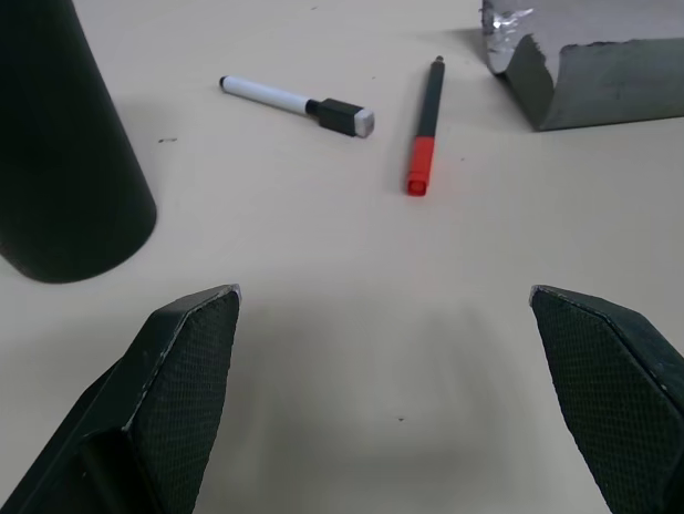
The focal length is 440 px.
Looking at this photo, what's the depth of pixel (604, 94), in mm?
204 mm.

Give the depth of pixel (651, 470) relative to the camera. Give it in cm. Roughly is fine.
6 cm.

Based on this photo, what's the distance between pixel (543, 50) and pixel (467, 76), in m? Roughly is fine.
0.04 m.

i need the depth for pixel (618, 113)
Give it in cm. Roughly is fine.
21 cm.

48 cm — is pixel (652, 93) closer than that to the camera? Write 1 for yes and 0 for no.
1

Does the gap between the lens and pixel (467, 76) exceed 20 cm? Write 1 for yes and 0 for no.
1

